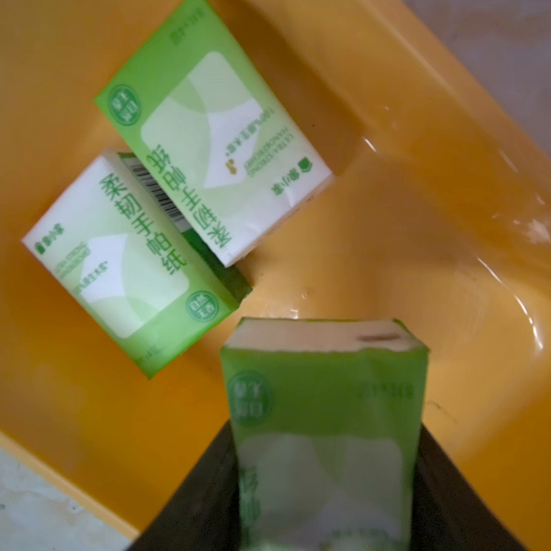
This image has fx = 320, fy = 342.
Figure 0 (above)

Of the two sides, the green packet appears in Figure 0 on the left.
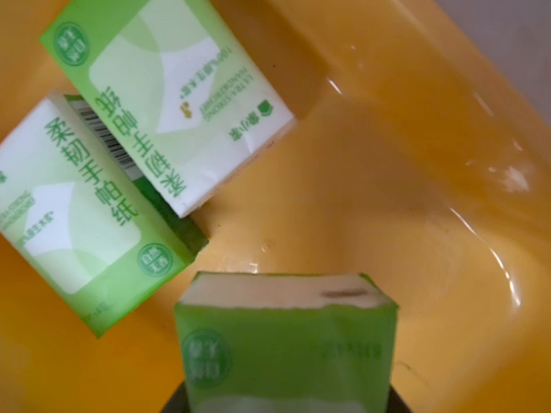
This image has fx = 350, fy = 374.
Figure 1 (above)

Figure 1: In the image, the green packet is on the left.
